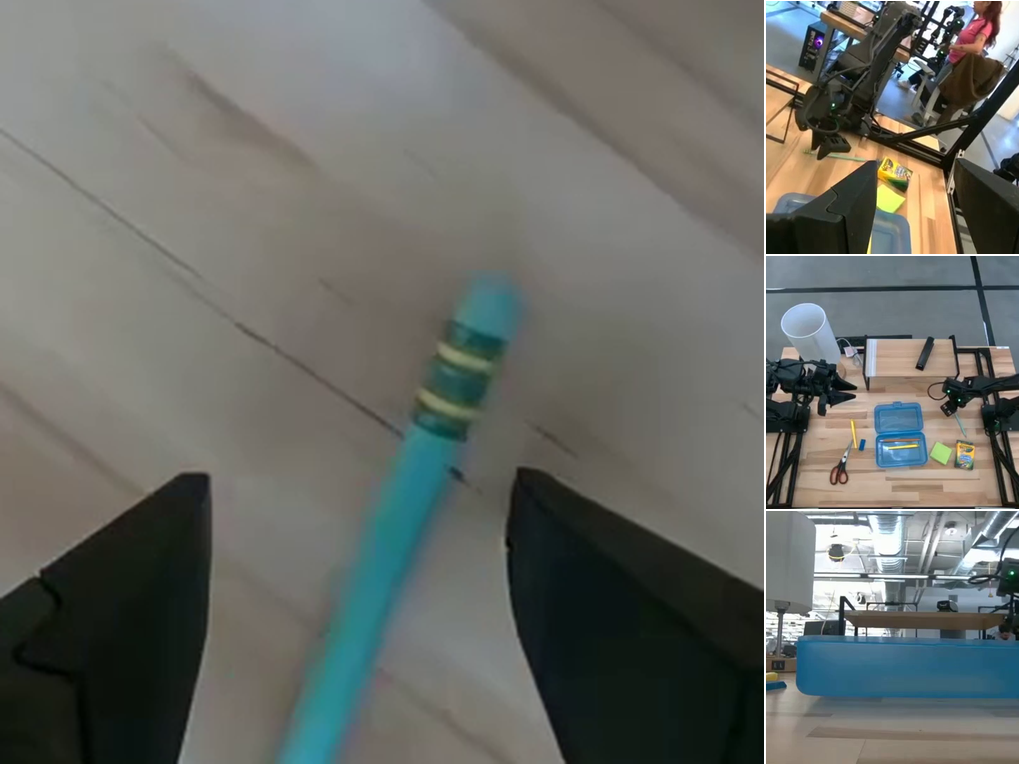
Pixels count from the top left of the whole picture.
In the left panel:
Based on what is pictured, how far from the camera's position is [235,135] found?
0.10m

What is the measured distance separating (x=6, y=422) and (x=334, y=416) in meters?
0.05

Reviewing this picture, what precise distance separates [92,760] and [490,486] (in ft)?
0.21

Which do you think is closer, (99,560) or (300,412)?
(99,560)

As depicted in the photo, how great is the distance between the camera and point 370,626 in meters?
0.12

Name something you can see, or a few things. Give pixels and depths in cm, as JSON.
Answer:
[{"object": "pale green pen", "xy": [415, 480], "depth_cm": 11.0}]

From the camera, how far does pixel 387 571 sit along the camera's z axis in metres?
0.11

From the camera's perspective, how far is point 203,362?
10.8 centimetres

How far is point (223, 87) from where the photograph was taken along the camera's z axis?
0.10m

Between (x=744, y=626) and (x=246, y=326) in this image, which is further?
(x=246, y=326)

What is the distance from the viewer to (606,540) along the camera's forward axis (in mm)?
87

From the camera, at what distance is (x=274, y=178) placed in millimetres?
103

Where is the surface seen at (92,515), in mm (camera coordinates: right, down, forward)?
(-42, 19, 114)

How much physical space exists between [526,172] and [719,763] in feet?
0.21

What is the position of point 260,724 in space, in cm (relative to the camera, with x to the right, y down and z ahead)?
(-1.8, 5.1, 12.1)

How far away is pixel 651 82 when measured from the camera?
9.9 centimetres

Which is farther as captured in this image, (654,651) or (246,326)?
(246,326)

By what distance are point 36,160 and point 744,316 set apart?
91 millimetres
